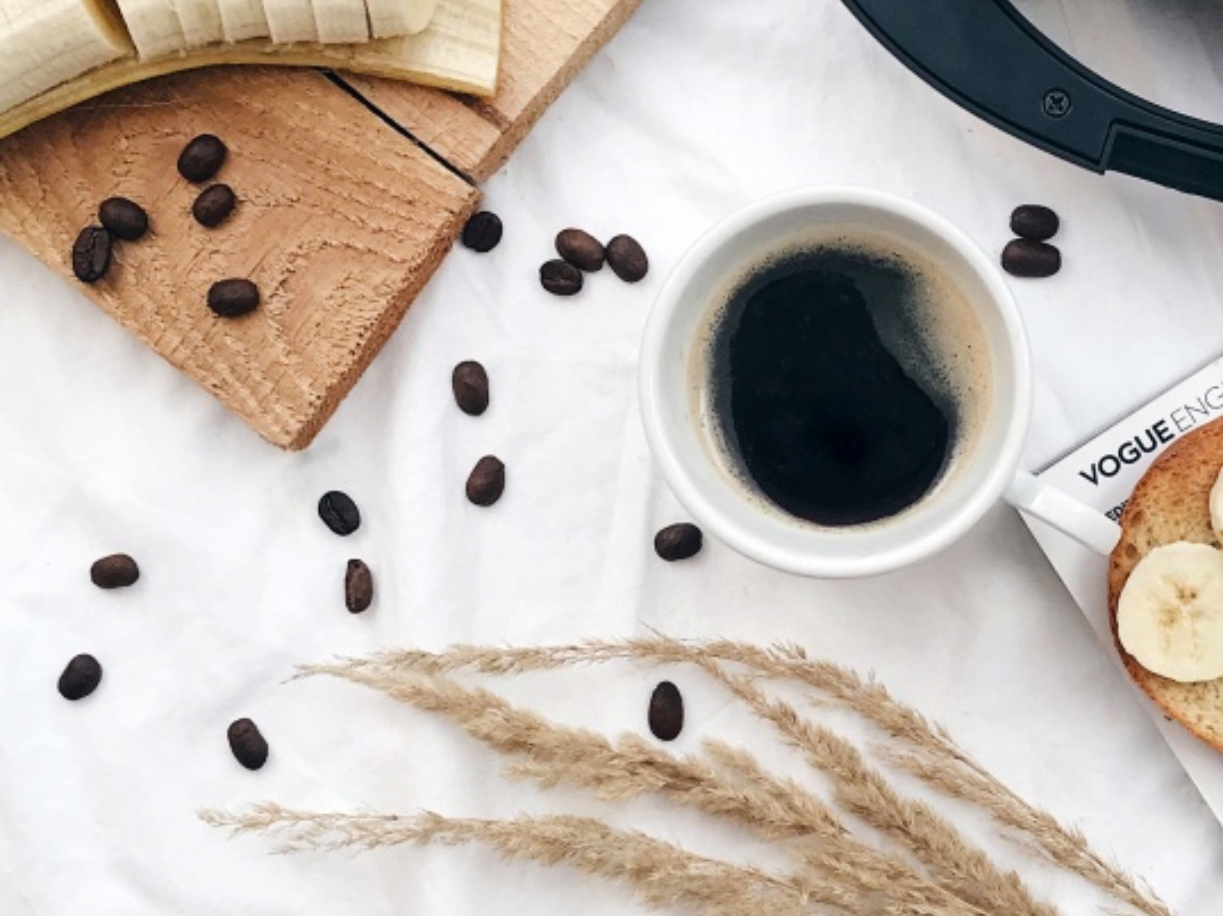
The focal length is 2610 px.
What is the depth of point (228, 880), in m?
0.615
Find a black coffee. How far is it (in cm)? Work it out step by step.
Pixel: (842, 382)
Endpoints: (830, 246), (851, 523)
Span in the image = √((851 - 830)² + (523 - 246)²) = 278 px
Physical span ≈ 6.1 cm
Distance = focal length × physical span / span in the image = 2610 × 6.1 / 278 = 57.3 cm
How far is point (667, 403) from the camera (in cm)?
55.4
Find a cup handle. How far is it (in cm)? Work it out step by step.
Pixel: (1062, 512)
Endpoints: (1012, 485), (1117, 542)
Span in the image = √((1117 - 1012)² + (542 - 485)²) = 119 px
Physical span ≈ 2.6 cm
Distance = focal length × physical span / span in the image = 2610 × 2.6 / 119 = 57.0 cm
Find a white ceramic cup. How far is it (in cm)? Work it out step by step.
Pixel: (971, 458)
Endpoints: (658, 294), (1112, 544)
Span in the image = √((1112 - 658)² + (544 - 294)²) = 518 px
Physical span ≈ 11.0 cm
Distance = focal length × physical span / span in the image = 2610 × 11.0 / 518 = 55.4 cm
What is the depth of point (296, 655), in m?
0.619
